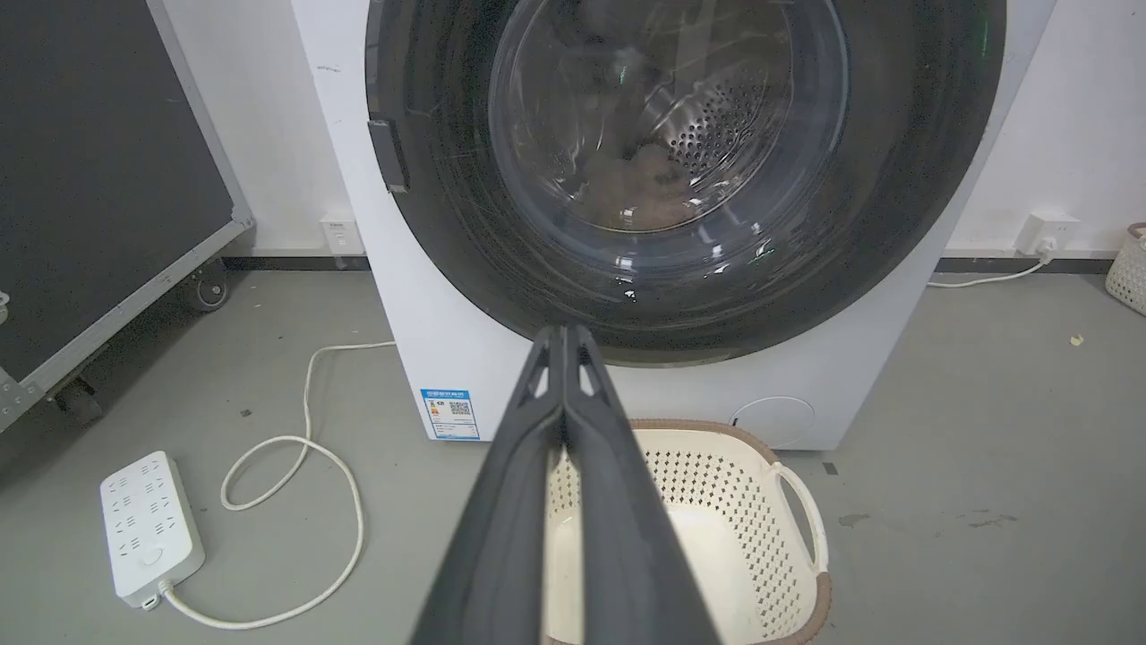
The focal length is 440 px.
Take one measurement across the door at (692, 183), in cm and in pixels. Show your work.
Actual size ≈ 48.5 cm
Endpoints: (386, 183), (958, 183)
Apparent size = 958 − 386 = 572 px
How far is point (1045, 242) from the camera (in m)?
0.952
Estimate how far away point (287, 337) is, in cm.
95.1
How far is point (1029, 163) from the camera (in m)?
0.895
